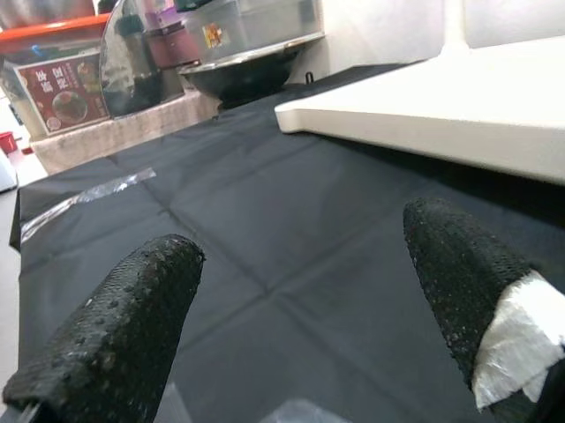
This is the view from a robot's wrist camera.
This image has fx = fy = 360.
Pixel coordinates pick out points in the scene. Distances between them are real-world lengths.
[request] The spot at [193, 350] is how far from the spot at [235, 172]?
[reply] 0.257 m.
[request] Guess how far the spot at [422, 209] is from the lens.
[reply] 0.093 m.
[request] Report the depth value at the spot at [266, 210].
[reply] 0.322 m.
